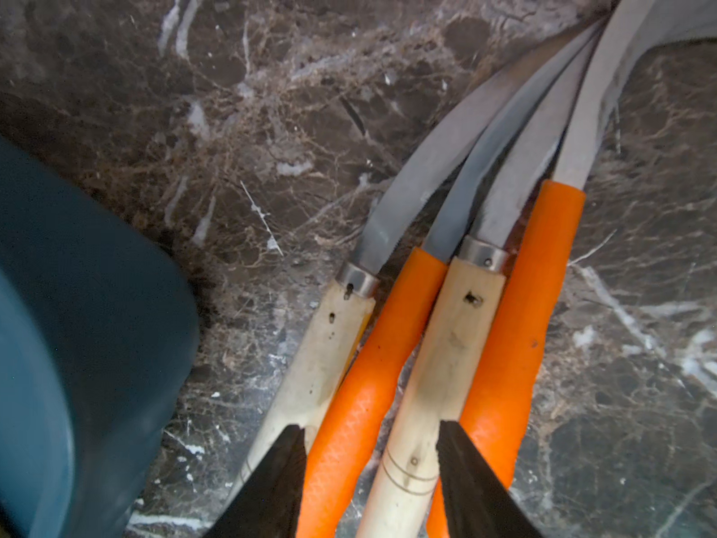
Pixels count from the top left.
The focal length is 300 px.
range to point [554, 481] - 130 mm
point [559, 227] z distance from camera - 102 mm
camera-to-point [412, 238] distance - 125 mm
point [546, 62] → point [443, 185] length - 51 mm
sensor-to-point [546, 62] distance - 102 mm
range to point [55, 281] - 80 mm
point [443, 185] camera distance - 118 mm
